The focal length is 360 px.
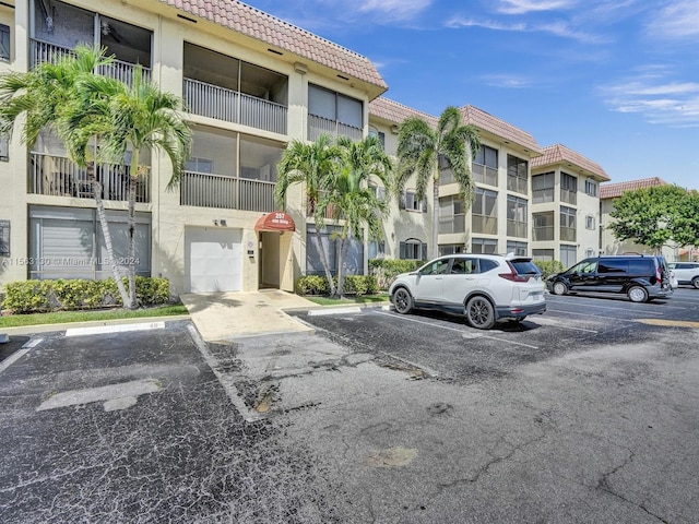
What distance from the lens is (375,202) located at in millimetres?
12562

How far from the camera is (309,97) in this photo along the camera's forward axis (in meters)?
15.3

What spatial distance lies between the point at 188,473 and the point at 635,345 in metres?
8.94

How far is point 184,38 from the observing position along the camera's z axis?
12375 millimetres

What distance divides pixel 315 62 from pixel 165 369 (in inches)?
516

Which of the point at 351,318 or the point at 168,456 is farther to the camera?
the point at 351,318

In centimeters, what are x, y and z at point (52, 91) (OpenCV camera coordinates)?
(-704, -406, 845)

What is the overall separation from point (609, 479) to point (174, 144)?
40.7 ft

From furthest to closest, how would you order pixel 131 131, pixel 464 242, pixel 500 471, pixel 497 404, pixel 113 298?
pixel 464 242, pixel 113 298, pixel 131 131, pixel 497 404, pixel 500 471

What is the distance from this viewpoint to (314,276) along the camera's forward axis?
47.1ft

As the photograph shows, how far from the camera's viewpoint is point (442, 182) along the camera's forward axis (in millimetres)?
22812

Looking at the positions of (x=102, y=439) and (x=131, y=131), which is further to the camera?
(x=131, y=131)

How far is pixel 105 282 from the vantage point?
10242 millimetres

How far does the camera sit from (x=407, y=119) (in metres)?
17.3

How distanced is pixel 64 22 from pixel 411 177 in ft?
50.6

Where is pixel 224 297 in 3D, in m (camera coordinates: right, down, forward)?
(-4.37, 1.24, 12.43)

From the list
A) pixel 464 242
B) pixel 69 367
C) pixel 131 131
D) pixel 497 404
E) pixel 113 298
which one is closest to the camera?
pixel 497 404

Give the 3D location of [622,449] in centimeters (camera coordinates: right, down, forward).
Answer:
(263, 181, 343)

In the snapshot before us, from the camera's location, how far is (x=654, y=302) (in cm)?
1532

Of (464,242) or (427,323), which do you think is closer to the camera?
(427,323)

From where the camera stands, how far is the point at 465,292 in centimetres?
934

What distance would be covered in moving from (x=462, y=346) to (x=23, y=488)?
265 inches

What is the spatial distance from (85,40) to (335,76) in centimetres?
899
